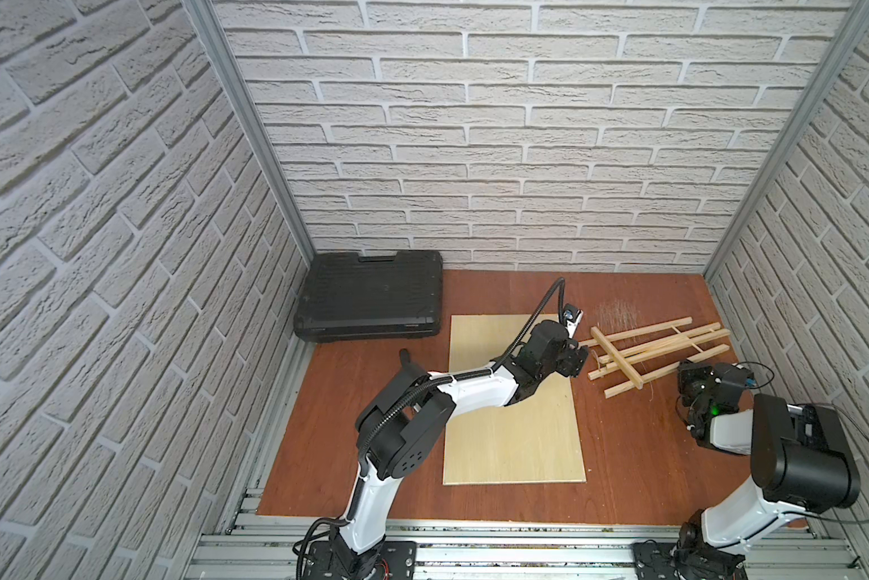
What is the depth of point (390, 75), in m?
0.84
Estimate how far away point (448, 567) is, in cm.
76.8
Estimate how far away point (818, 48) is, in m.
0.80
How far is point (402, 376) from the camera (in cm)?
55.2
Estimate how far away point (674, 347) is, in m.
1.03
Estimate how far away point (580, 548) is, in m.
0.79
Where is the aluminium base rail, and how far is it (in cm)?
(520, 550), 78.6 cm
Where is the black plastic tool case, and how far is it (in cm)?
(347, 297), 107.3 cm
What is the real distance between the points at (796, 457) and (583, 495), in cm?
44.7
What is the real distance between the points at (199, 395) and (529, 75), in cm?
90.1
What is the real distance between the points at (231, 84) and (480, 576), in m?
1.07
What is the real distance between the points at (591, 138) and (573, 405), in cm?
62.4
